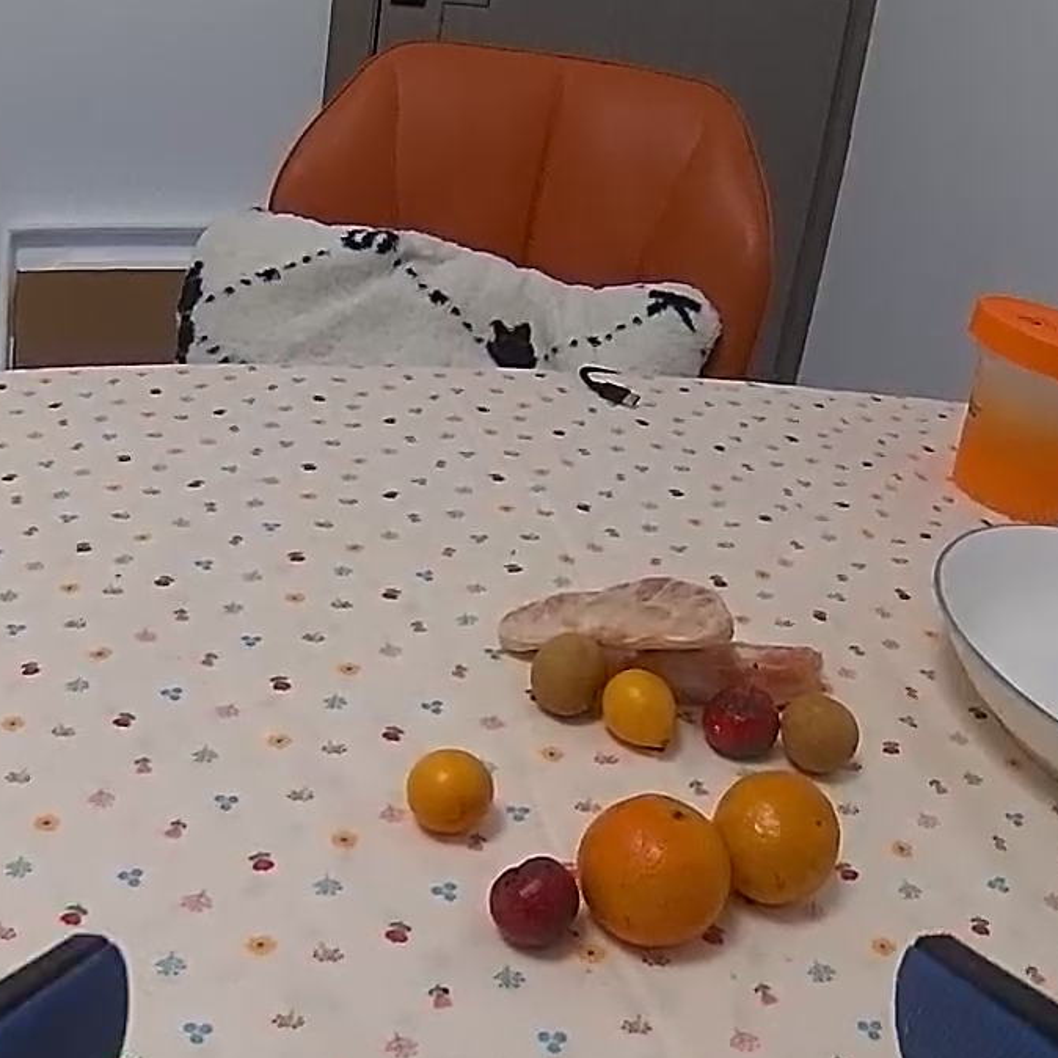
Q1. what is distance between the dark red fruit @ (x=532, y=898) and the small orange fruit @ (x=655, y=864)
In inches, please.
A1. 1.3in

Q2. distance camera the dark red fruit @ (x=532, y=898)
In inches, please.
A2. 12.0in

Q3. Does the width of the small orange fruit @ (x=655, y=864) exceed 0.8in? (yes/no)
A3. yes

